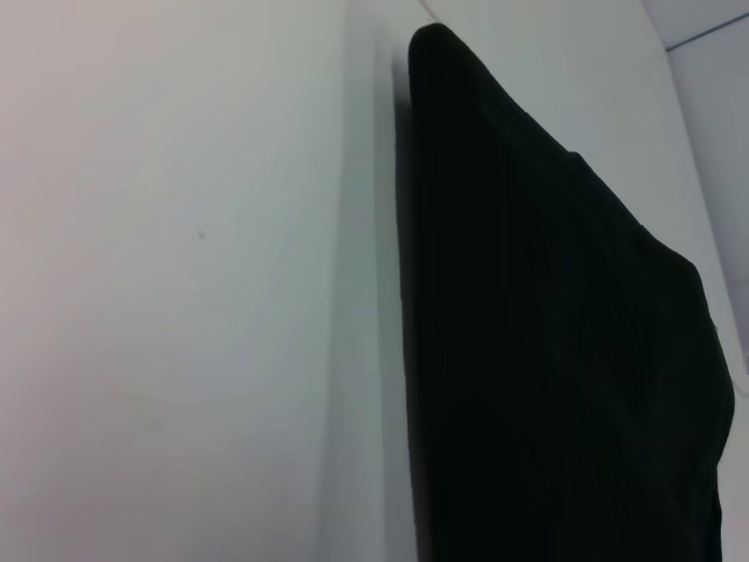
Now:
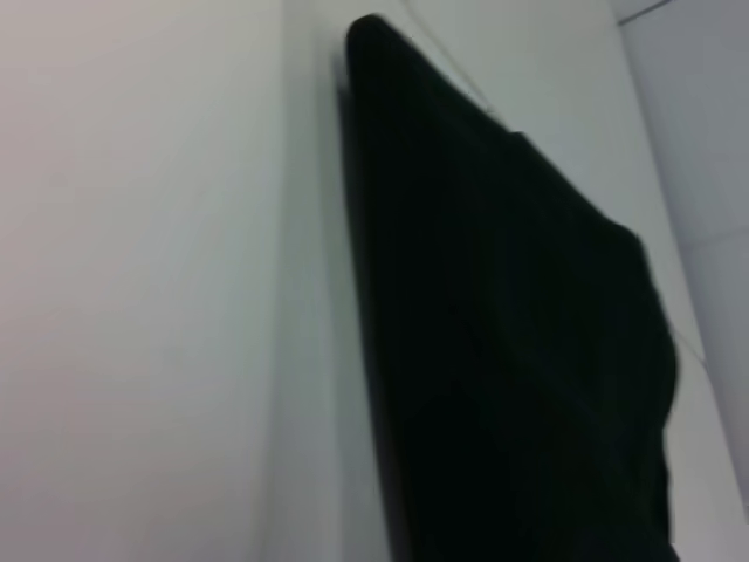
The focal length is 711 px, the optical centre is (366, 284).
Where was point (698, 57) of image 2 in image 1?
out of view
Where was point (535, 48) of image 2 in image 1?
[580, 74]
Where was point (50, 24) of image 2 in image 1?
[39, 43]
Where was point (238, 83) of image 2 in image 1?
[255, 110]
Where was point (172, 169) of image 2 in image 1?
[173, 205]
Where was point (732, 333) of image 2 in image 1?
out of view
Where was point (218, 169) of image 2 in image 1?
[227, 205]
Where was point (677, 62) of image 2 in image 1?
[727, 90]
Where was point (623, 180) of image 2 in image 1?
[670, 212]
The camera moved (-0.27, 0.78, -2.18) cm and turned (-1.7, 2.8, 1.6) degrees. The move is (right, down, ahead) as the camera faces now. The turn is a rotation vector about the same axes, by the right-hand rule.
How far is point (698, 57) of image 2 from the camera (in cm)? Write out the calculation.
In image 1: out of view, so can't triangulate
Depth ≈ 96.1 cm
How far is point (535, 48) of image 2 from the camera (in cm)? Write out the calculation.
In image 1: (580, 74)
Lens distortion: small
Without the rotation = (580, 74) rotated by (1.7, -2.8, -1.6) degrees = (538, 48)
Shift in x = 538 - 535 = 3 px, too small to triangulate
Depth ≈ 56.6 cm
